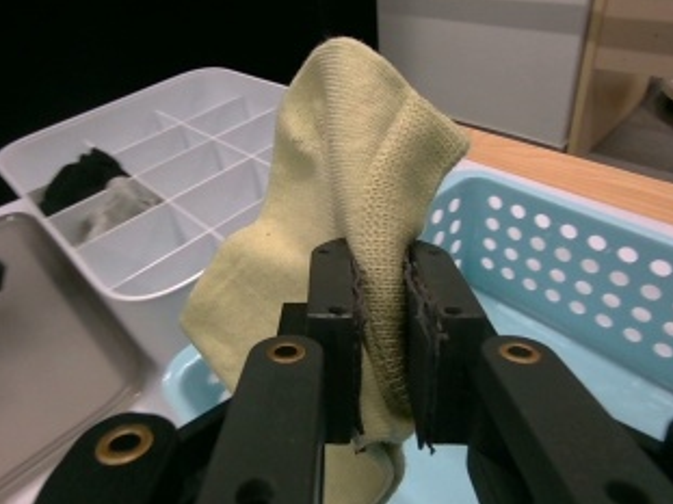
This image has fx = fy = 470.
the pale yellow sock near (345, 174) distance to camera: 0.096 metres.
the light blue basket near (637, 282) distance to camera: 0.230 metres.
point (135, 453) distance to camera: 0.055 metres.
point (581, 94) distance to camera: 1.330 metres.
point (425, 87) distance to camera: 1.656 metres.
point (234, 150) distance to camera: 0.406 metres.
